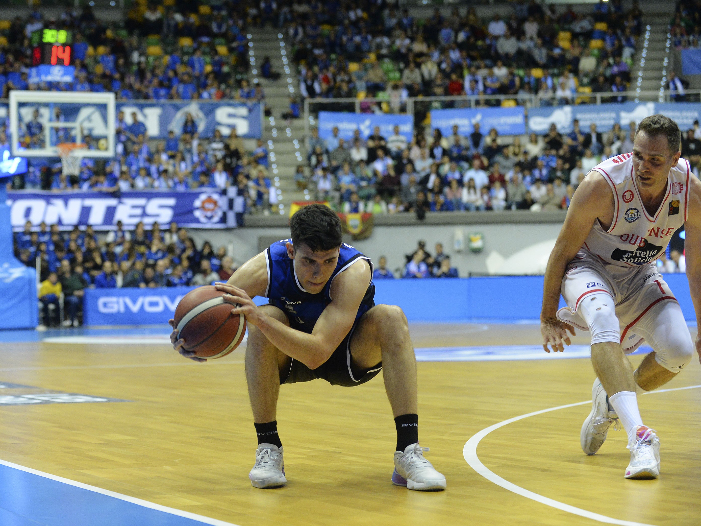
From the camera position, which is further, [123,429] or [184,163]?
[184,163]

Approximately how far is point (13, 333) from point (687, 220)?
14.9 metres

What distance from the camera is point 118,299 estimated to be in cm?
1913

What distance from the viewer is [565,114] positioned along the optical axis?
896 inches

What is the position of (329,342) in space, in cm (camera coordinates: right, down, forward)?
(-9, 35, 386)

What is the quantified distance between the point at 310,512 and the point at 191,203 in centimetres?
1814

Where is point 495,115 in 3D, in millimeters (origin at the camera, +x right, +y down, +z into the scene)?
(3788, -3847, 23055)

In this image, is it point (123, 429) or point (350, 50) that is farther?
point (350, 50)

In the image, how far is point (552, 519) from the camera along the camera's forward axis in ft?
10.6

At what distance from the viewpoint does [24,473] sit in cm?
422

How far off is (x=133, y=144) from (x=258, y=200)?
3475 millimetres

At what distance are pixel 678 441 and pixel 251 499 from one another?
2602 mm

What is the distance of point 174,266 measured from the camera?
19.5 meters

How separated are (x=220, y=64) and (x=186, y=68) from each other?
42.0 inches

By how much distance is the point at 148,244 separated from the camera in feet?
66.2

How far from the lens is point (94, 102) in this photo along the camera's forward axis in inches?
725

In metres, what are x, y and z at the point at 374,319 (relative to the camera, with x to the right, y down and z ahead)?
(0.11, 0.27, 4.12)

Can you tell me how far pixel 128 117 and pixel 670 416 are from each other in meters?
18.9

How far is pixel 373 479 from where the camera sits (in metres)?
4.14

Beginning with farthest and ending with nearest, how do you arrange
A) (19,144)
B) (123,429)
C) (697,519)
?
(19,144) → (123,429) → (697,519)

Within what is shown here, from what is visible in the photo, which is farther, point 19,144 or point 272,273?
point 19,144

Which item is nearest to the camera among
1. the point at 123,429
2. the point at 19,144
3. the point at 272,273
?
the point at 272,273

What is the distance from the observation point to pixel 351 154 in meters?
22.4
